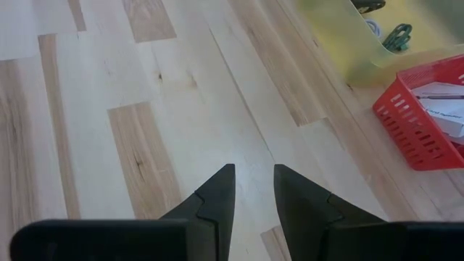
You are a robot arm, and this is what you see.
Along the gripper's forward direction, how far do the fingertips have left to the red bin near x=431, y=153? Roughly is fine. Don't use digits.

one hundred twenty-two millimetres

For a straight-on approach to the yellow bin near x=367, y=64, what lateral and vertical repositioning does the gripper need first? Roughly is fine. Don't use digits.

right one hundred forty-three millimetres, up thirty-four millimetres

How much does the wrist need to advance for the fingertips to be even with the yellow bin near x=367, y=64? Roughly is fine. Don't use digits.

one hundred eighty-two millimetres

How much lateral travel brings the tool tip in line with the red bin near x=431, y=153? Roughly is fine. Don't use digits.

right one hundred ninety-four millimetres

